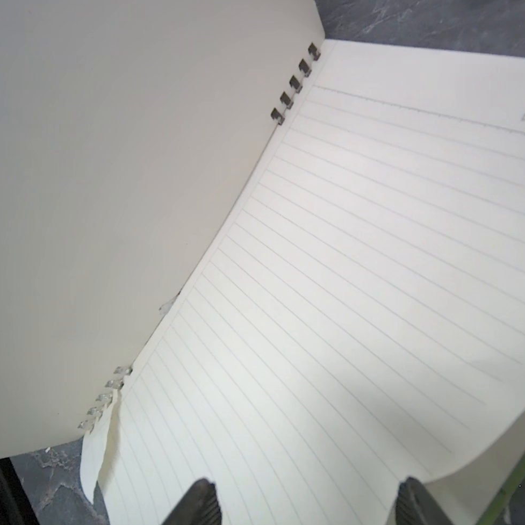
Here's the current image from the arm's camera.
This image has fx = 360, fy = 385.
* **the cream top page at (x=465, y=199) lateral offset from the gripper axis:** 2.3 in right
* **depth at the cream top page at (x=465, y=199):** 5.3 in
